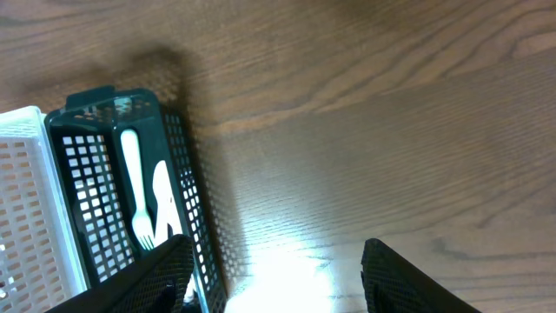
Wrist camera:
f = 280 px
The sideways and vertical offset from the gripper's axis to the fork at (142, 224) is 17.2 centimetres to the left and 15.8 centimetres down.
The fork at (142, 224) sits 31.8 centimetres from the gripper's fingertips.
